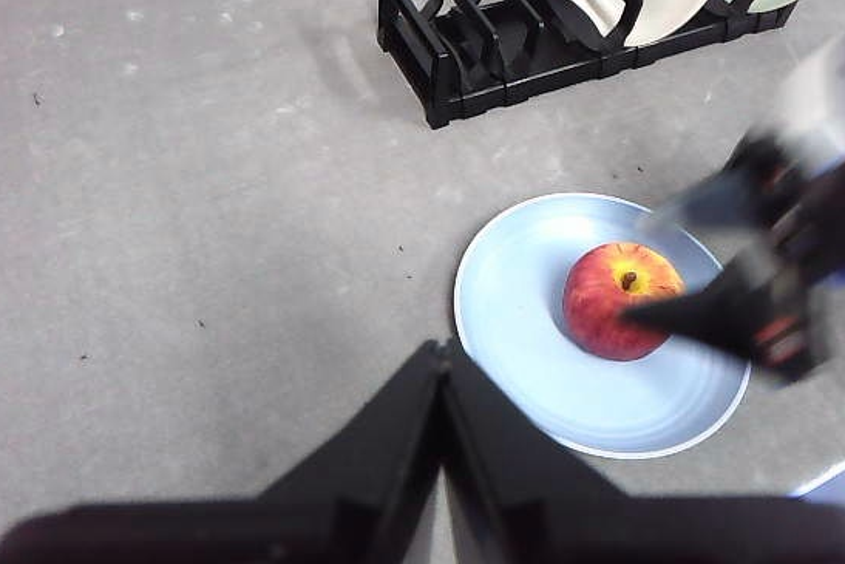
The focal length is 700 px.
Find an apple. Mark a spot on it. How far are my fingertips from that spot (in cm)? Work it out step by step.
Where the fingertips would meet: at (445, 388), depth ~ 12.3 cm
Apple: at (618, 274), depth ~ 44.6 cm
Forward = object depth - fingertip depth = 44.6 - 12.3 = 32.3 cm
Right of the fingertips ~ 11.3 cm
Down from the fingertips ~ 0.5 cm
Straight-line distance = sqrt(forward**2 + right**2 + down**2) = sqrt(32.3**2 + 11.3**2 + 0.5**2) = 34.2 cm
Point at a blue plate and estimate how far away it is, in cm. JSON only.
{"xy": [652, 405], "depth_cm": 44.9}
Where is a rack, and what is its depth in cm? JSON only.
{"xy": [470, 61], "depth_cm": 61.0}
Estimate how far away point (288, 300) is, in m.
0.479
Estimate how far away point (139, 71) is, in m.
0.597
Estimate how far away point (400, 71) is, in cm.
62.6
